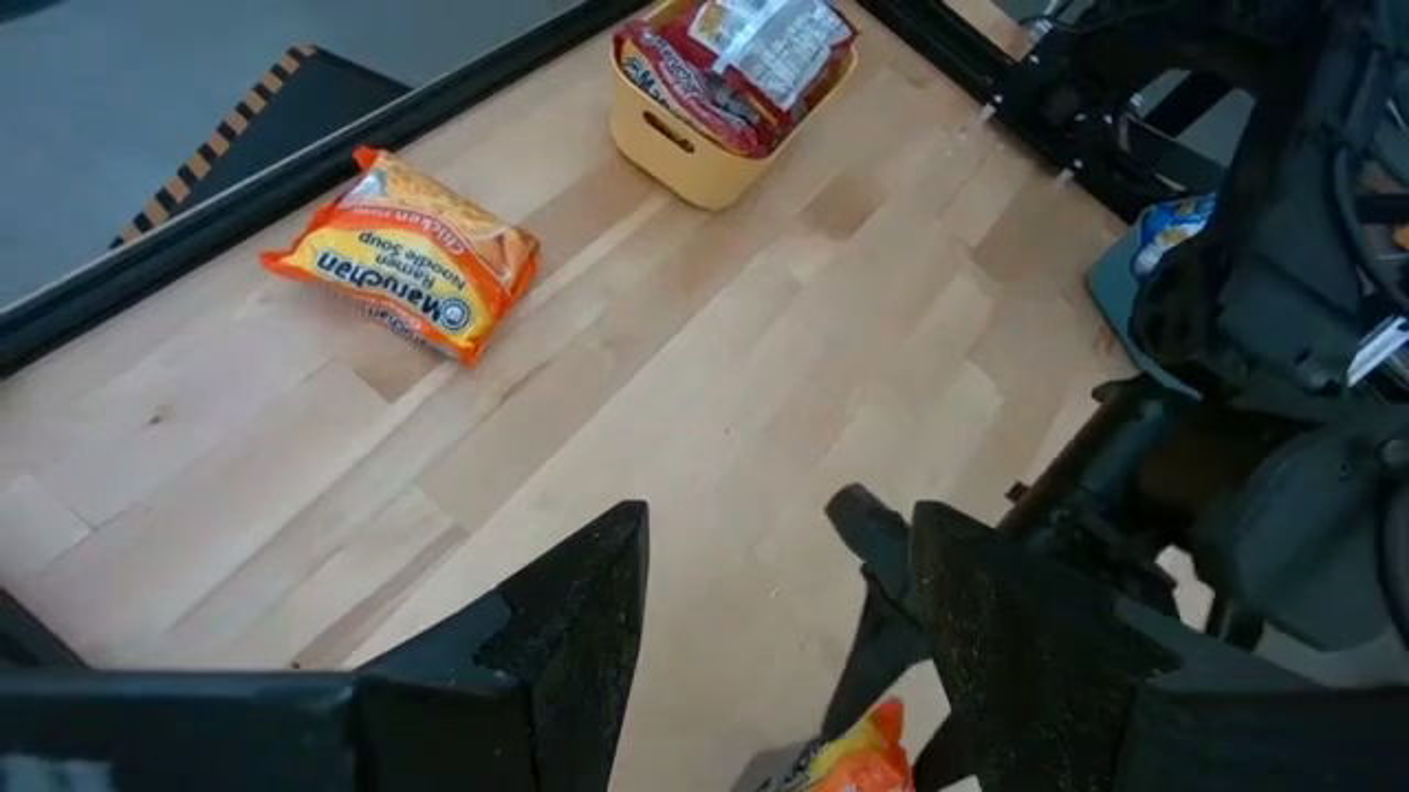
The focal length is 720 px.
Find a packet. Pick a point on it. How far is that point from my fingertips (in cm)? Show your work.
Where the fingertips would meet: at (777, 528), depth ≈ 11.0 cm
Packet: at (432, 265), depth ≈ 44.1 cm
Ahead = object depth − fingertip depth = 44.1 − 11.0 = 33.1 cm
Right of the fingertips ≈ -18.3 cm
Down from the fingertips ≈ -10.5 cm
Straight-line distance = √(ahead² + right² + down²) = √(33.1² + (-18.3)² + (-10.5)²) = 39.3 cm
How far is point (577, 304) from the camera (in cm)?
51.1
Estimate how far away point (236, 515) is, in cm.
38.9
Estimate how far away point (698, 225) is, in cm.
57.6
